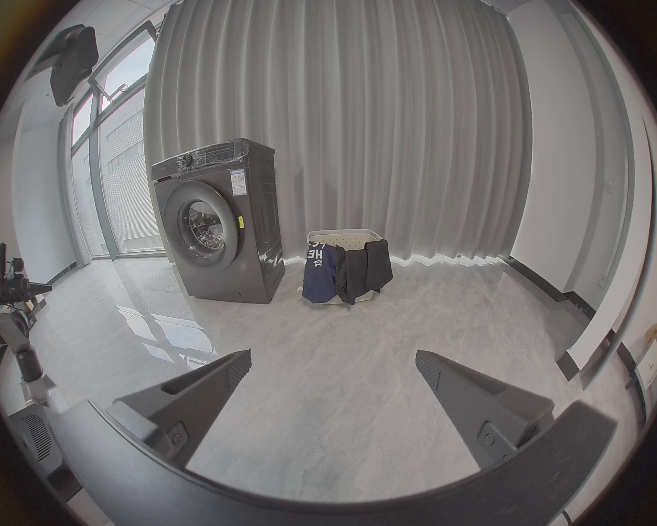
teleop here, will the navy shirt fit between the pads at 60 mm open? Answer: no
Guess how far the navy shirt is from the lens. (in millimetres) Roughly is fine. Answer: The camera is 781 mm from the navy shirt.
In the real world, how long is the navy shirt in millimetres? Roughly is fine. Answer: It's about 279 mm long.
